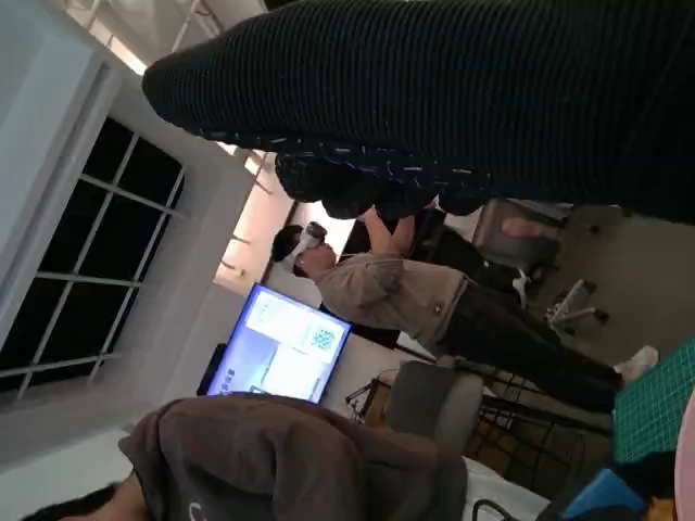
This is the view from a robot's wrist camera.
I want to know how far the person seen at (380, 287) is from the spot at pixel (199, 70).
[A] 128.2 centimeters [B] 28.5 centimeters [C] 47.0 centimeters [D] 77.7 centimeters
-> A
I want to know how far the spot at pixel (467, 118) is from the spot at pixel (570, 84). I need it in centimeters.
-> 1.4 centimeters.
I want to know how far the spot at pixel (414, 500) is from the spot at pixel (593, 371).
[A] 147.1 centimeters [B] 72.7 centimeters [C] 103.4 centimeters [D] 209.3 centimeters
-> C
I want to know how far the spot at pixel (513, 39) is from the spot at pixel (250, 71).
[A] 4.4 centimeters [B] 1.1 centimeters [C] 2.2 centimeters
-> A
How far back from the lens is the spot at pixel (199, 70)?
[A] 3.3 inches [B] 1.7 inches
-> A
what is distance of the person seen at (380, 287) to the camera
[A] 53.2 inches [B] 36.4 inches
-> A
